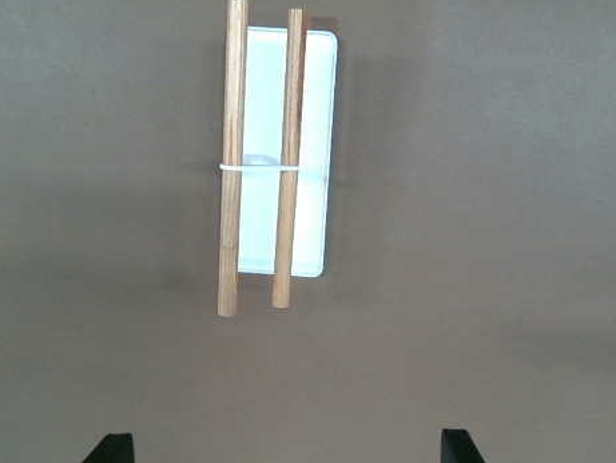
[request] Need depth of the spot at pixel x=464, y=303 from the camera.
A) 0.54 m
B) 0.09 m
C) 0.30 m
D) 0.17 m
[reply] A
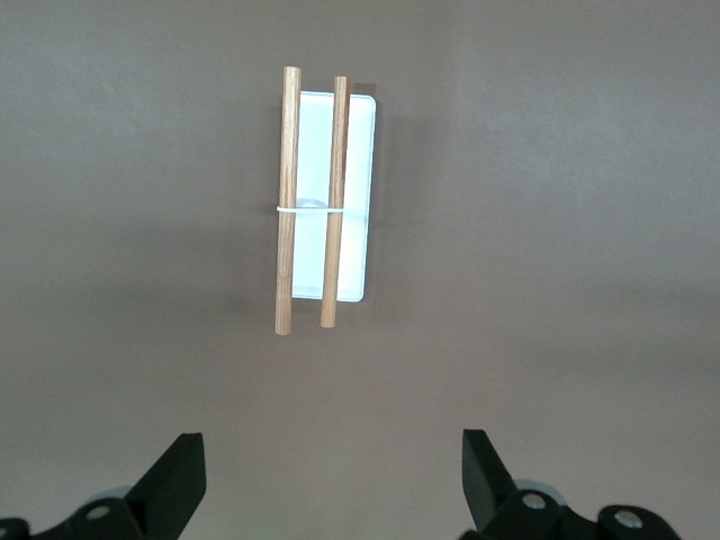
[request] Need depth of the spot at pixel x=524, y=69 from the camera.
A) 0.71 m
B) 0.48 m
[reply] B
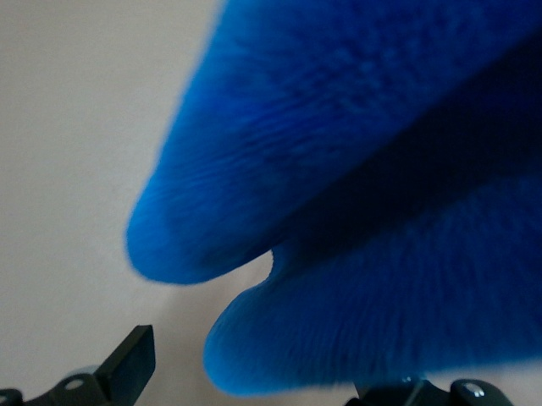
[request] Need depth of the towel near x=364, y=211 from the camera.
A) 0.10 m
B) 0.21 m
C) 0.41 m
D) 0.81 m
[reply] A
